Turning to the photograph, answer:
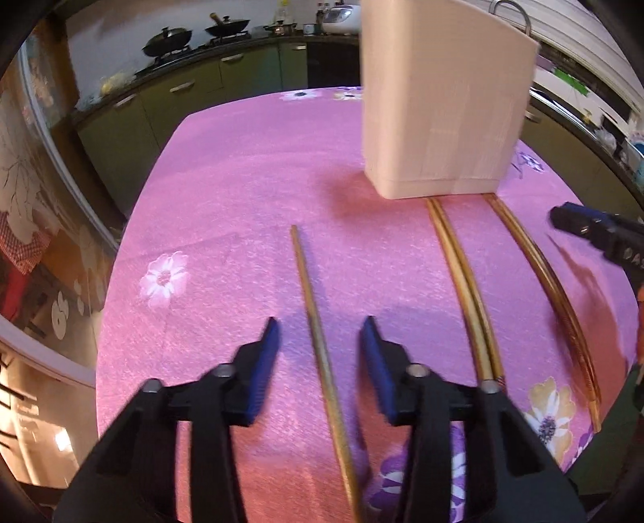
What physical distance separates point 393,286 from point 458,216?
0.307 ft

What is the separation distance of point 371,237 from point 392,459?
13.7 cm

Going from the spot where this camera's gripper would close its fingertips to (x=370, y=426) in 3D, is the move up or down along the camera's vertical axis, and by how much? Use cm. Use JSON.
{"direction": "down", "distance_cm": 4.4}

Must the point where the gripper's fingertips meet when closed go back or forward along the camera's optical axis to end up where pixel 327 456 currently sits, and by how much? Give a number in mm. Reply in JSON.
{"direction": "back", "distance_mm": 40}

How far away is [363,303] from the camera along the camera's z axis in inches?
5.42

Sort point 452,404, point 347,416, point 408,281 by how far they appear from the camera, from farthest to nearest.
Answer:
point 408,281, point 347,416, point 452,404

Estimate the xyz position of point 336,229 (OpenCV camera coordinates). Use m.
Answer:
(0.012, -0.024, 0.170)

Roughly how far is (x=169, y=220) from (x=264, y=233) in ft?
0.302

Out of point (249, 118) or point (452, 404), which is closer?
point (452, 404)

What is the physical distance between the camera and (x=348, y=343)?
125 millimetres

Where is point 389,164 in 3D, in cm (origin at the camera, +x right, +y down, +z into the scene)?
(4.8, -6.8, 15.6)

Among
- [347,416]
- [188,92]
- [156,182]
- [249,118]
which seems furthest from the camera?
[188,92]

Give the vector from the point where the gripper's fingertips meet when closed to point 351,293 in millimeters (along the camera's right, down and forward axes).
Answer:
(18, -18, 11)

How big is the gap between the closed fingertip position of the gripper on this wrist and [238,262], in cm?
6.8

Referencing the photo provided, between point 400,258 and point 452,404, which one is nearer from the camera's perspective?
point 452,404

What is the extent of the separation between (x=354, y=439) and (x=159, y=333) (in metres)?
0.126

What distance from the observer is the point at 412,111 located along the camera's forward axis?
124 mm

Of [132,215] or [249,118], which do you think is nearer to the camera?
[132,215]

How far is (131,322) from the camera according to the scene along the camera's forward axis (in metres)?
0.129

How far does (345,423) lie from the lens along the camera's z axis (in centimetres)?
10.1

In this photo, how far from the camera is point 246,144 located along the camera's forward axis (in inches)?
9.79

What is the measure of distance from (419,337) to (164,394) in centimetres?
12.4

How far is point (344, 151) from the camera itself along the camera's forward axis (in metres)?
0.232

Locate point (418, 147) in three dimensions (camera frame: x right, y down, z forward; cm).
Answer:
(6.7, -7.8, 14.5)

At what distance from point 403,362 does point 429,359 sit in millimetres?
47

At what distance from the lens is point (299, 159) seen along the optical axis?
8.80 inches

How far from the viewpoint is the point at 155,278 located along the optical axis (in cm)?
14.9
